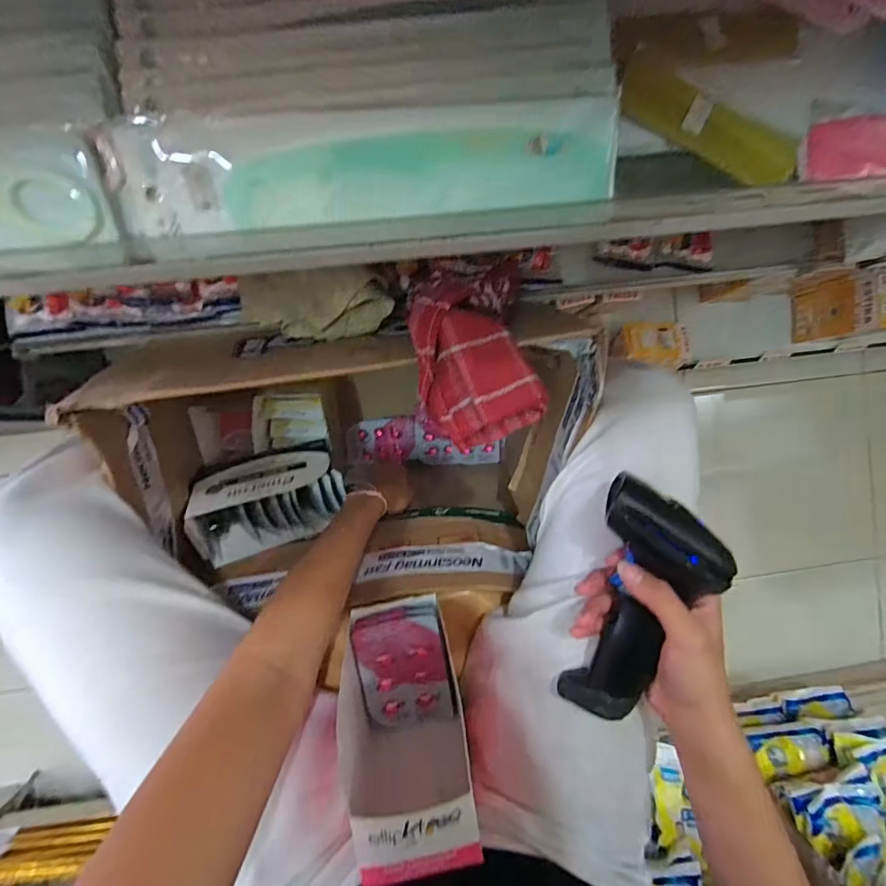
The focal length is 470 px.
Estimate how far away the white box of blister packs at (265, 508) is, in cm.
59.9
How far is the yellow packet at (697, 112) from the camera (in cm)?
27.9
